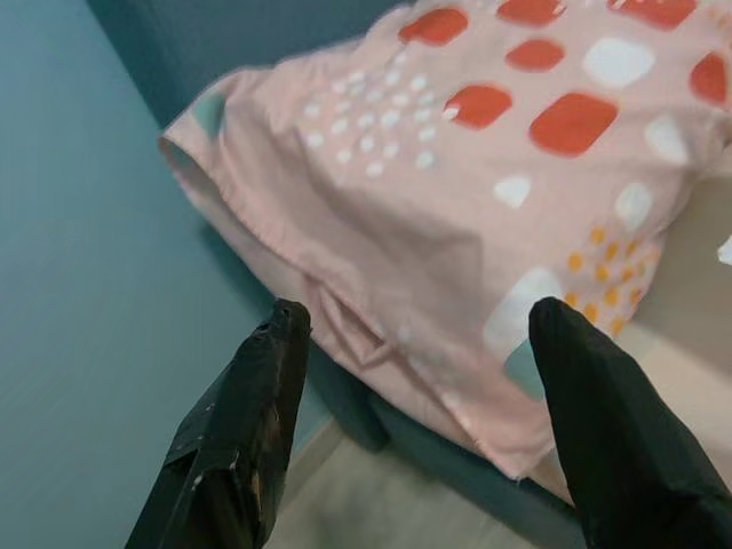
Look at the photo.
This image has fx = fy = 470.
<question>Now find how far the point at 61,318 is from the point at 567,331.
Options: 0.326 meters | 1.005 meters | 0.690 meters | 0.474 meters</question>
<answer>0.474 meters</answer>
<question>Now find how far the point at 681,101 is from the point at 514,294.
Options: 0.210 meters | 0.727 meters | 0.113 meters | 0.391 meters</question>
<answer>0.210 meters</answer>
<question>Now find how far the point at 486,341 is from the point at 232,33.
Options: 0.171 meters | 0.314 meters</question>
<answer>0.314 meters</answer>
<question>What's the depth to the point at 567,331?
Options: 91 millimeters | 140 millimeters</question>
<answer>91 millimeters</answer>
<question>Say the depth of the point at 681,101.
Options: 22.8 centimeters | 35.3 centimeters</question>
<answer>35.3 centimeters</answer>
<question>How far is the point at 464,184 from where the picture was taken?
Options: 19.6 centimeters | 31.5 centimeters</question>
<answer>31.5 centimeters</answer>
